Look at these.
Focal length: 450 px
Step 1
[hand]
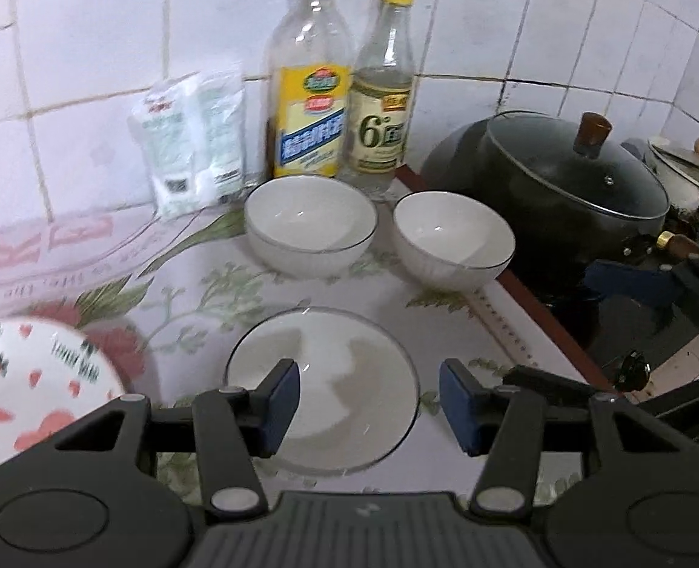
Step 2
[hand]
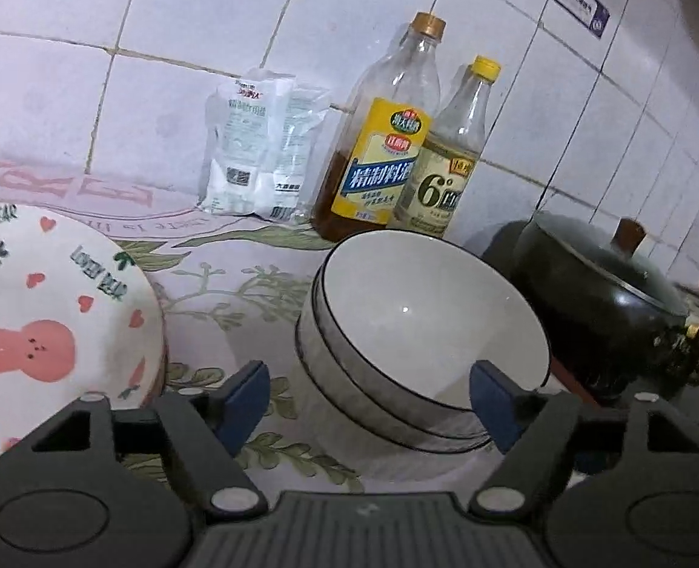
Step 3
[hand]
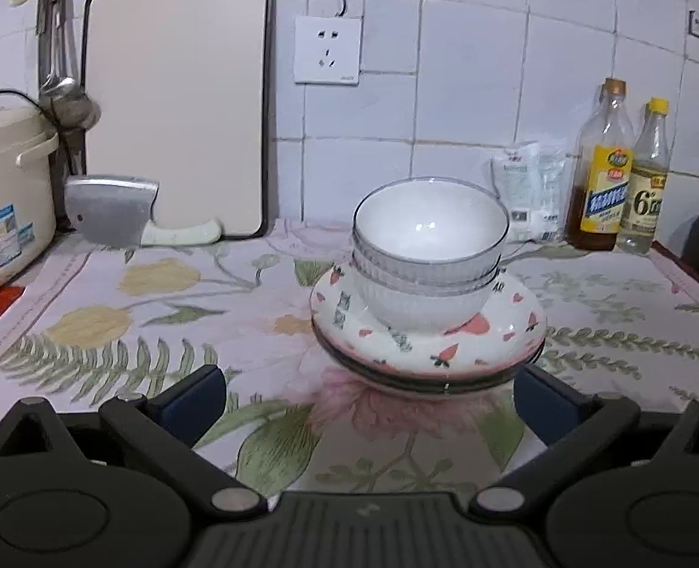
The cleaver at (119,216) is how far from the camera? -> 565 mm.
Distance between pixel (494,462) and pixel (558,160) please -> 477 mm.
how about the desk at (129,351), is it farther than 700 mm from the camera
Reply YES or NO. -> NO.
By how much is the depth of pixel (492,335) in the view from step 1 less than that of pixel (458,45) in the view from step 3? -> 144 mm.
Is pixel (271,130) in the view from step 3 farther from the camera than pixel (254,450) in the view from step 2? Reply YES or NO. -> YES.
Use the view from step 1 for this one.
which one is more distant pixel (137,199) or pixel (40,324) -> Pixel (137,199).
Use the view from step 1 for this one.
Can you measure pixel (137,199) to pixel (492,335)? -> 401 mm.
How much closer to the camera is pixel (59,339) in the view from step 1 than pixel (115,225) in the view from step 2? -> 73 mm.
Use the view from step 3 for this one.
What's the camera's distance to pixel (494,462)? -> 285 mm.
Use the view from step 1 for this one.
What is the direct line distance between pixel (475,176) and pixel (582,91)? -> 345 mm.
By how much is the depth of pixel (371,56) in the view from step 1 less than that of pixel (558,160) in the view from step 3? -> 155 mm.
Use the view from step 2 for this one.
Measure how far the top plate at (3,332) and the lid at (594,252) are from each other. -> 535 mm.
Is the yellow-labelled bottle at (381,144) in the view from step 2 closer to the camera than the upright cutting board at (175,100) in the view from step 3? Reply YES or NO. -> YES.
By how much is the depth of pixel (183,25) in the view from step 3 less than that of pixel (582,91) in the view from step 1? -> 167 mm.
